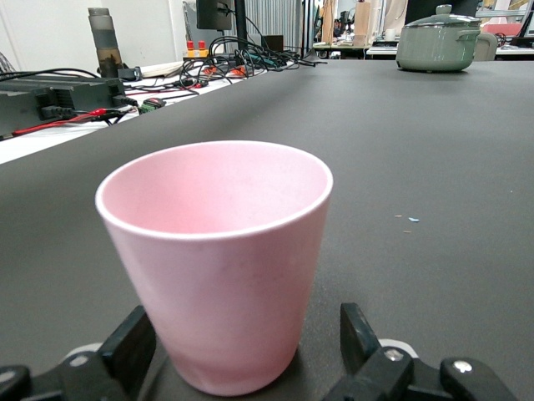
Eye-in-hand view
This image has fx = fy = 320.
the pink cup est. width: 64 mm
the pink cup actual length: 96 mm
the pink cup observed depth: 81 mm
